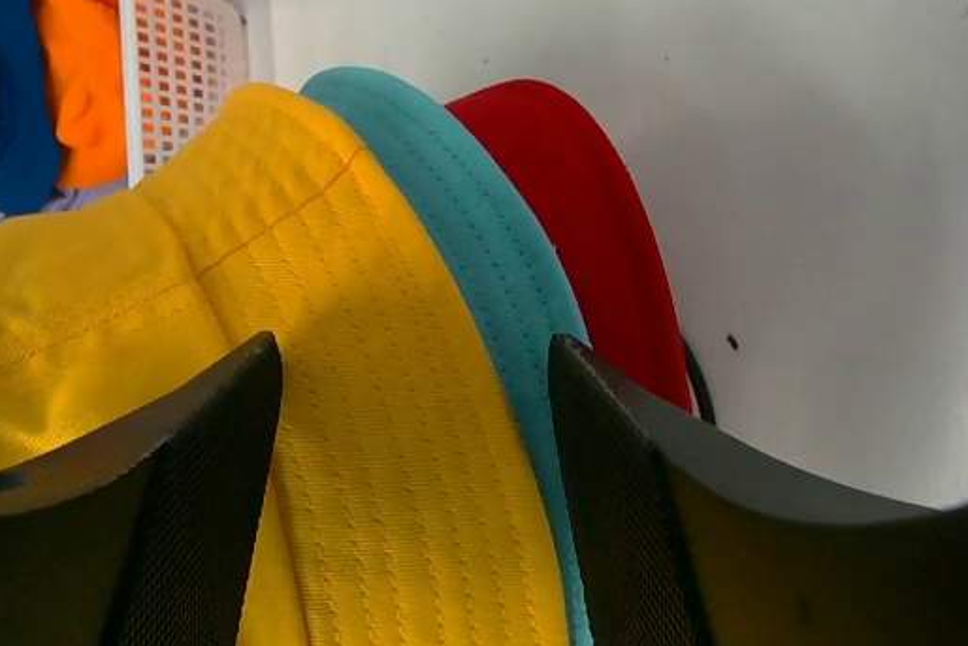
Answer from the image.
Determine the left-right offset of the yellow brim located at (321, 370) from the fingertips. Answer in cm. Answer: 1.9 cm left
